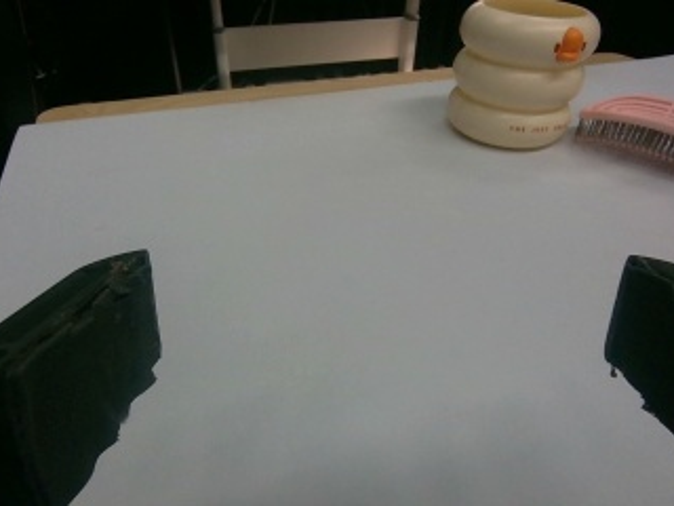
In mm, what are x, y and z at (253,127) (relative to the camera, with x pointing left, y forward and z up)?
(72, 395, 108)

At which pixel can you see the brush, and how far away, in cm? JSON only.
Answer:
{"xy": [666, 129], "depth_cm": 34.2}

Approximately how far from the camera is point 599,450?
0.570ft

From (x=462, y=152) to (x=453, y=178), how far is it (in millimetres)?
43

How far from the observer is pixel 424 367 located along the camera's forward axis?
0.661 feet

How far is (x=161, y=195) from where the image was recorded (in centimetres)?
30.5

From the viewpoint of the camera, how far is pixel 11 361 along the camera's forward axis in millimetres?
55

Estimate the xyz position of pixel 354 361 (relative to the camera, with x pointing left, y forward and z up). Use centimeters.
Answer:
(-0.8, 20.3, -4.8)

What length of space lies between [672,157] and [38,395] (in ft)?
1.427

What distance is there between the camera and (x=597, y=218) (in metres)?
0.300

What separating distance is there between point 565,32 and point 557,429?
0.270 metres

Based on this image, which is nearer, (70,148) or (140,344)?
(140,344)

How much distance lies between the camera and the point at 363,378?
0.197m

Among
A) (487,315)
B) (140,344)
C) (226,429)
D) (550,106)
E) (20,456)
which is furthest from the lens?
(550,106)

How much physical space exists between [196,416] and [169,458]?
18mm

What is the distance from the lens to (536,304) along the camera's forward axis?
0.771 feet

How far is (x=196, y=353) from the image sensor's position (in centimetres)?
20.4

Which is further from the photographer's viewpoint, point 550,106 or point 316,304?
point 550,106
